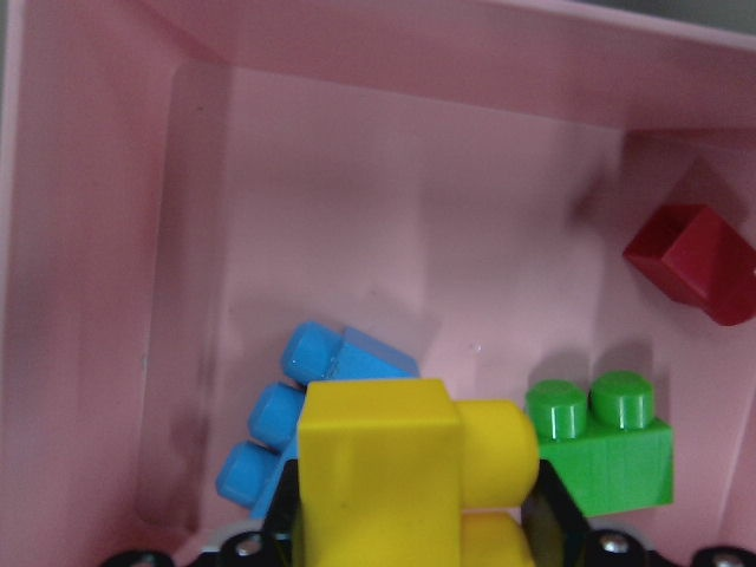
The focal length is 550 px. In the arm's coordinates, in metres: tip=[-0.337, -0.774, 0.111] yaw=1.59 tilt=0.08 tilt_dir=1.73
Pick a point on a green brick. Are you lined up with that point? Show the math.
Green brick: at (607, 445)
Where the gripper would land: (423, 482)
Error right in the picture ≈ 0.092 m
Error up in the picture ≈ -0.023 m, after correcting for the viewing angle (in raw pixels, the point is above the landing spot)
Picture right, in the arm's axes = (cos(yaw), sin(yaw)) = (cos(1.59), sin(1.59)) = (-0.019, 1.000)
Picture up, in the arm's axes = (-sin(yaw), cos(yaw)) = (-1.000, -0.019)
Move = error right × picture right + error up × picture up = 0.092 × (-0.019, 1.000) + (-0.023) × (-1.000, -0.019) = (0.021, 0.092) m
Target = tip + move = (-0.337, -0.774) + (0.021, 0.092) = (-0.316, -0.682) m
Distance to move = √(0.021² + 0.092²) = 0.094 m
Lined up (within 0.02 m)? 0.094 ≥ 0.02, so no
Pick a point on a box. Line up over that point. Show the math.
Box: at (431, 176)
Where the gripper would land: (423, 482)
Error right in the picture ≈ 0.021 m
Error up in the picture ≈ 0.098 m
Picture right, in the arm's axes = (cos(yaw), sin(yaw)) = (cos(1.59), sin(1.59)) = (-0.019, 1.000)
Picture up, in the arm's axes = (-sin(yaw), cos(yaw)) = (-1.000, -0.019)
Move = error right × picture right + error up × picture up = 0.021 × (-0.019, 1.000) + 0.098 × (-1.000, -0.019) = (-0.098, 0.019) m
Target = tip + move = (-0.337, -0.774) + (-0.098, 0.019) = (-0.435, -0.755) m
Distance to move = √((-0.098)² + 0.019²) = 0.100 m
Lined up before moving (within 0.02 m)? 0.100 ≥ 0.02, so no
